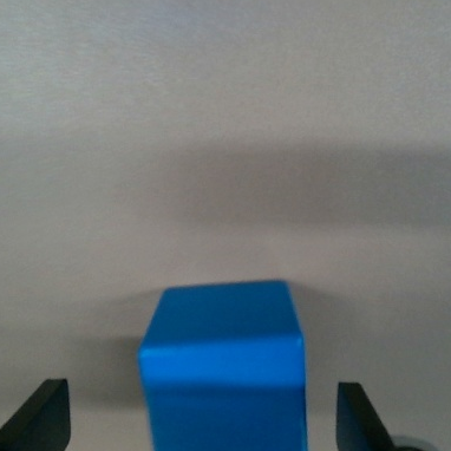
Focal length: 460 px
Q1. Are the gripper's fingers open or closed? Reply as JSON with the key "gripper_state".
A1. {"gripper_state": "open"}

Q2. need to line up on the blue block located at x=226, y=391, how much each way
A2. The offset is 0.3 in to the right and 0.5 in up.

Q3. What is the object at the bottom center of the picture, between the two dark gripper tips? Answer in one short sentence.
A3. It is a blue block.

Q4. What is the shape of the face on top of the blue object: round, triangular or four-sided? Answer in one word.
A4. Four-sided

